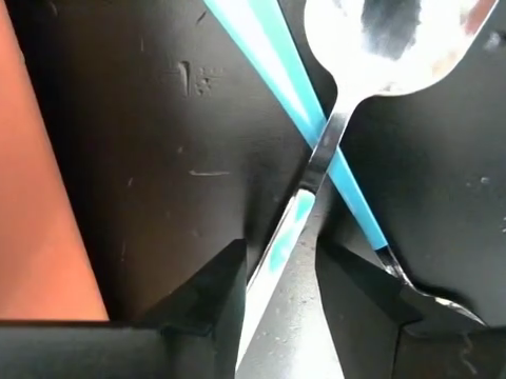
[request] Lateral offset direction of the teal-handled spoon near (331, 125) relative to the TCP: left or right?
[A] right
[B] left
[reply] [A]
